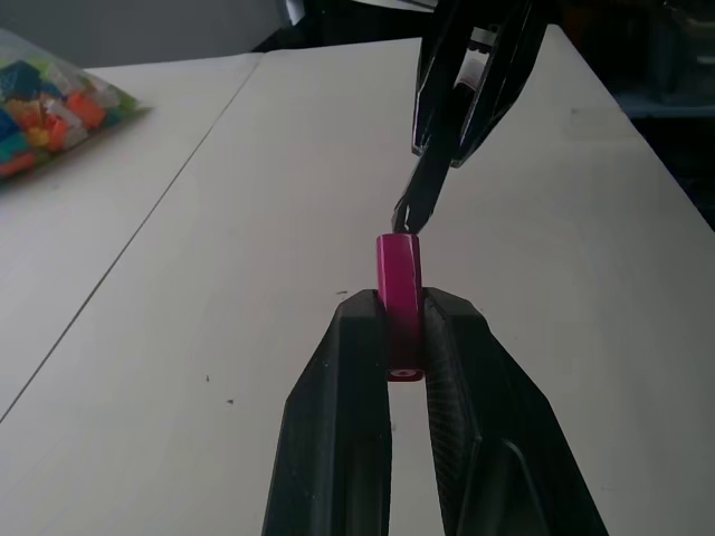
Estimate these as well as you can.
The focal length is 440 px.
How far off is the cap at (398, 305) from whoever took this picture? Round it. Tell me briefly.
The cap at (398, 305) lies at roughly 0.09 metres from the camera.
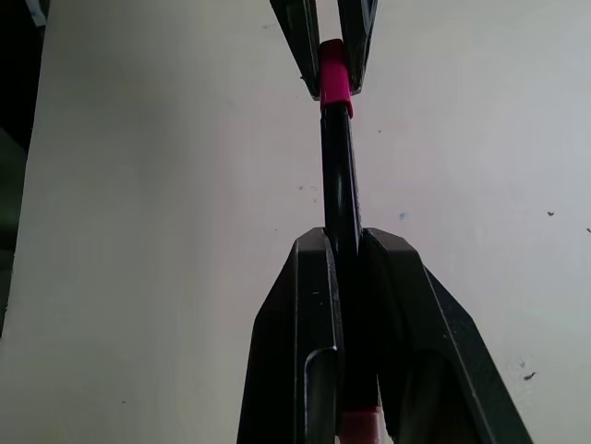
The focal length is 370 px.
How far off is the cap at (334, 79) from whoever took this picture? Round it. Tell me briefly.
The cap at (334, 79) lies at roughly 0.11 metres from the camera.
